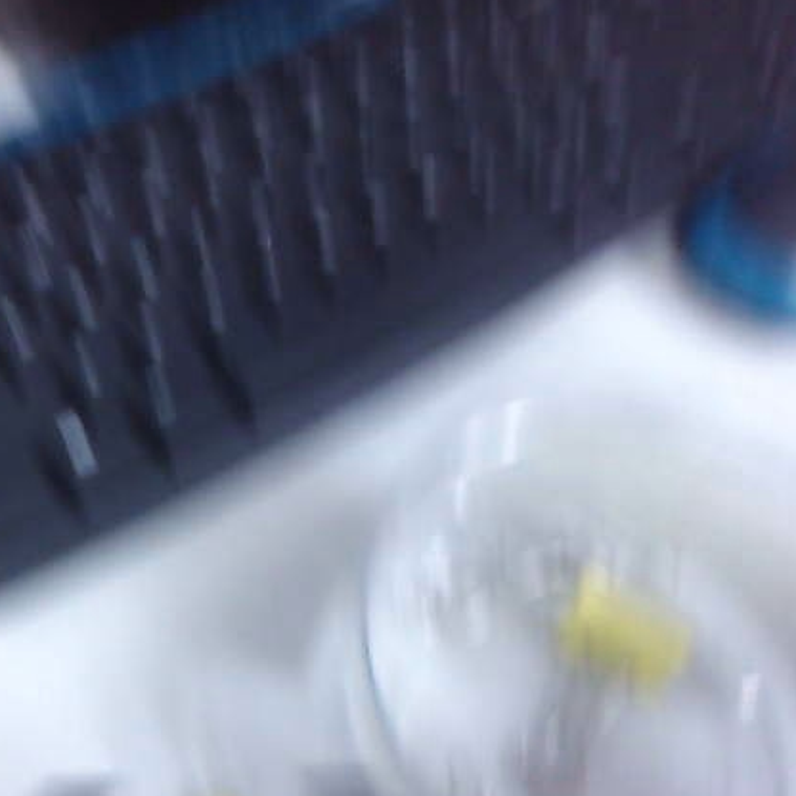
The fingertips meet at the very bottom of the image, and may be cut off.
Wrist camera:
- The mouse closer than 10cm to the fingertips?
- No.
